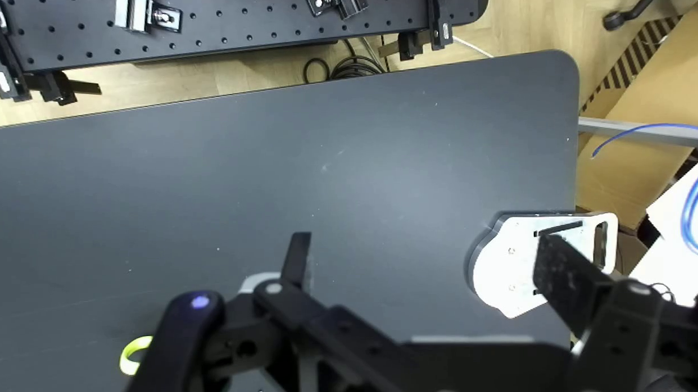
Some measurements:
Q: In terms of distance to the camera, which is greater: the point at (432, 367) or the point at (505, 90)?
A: The point at (505, 90) is deeper.
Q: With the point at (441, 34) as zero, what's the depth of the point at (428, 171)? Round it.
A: I'd say 4 inches.
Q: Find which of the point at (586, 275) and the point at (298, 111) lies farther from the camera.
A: The point at (298, 111) is further away.
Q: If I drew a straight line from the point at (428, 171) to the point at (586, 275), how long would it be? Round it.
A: I'd say 21 inches.
